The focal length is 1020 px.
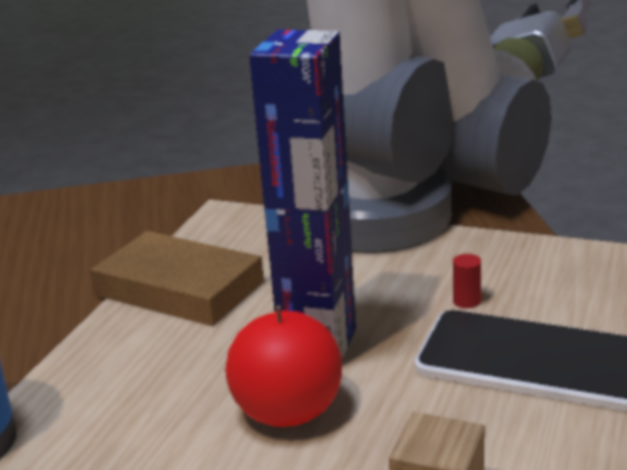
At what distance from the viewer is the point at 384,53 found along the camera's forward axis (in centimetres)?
71.9

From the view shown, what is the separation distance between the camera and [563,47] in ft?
2.99

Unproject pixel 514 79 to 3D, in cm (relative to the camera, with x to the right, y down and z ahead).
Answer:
(15.6, -12.1, 78.6)

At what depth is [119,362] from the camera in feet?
2.18

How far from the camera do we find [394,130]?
0.72 m

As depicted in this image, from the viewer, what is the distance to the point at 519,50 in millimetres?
876

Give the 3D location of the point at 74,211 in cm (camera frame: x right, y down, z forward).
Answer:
(-20.3, -2.0, 87.6)

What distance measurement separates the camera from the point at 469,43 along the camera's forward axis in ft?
2.45

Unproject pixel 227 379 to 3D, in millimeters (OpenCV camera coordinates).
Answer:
(-48, 81, 577)

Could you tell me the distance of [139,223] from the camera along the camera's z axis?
84.8cm

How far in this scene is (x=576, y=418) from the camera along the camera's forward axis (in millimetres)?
579

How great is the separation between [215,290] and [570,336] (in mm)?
236

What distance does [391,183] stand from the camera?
77.0 centimetres
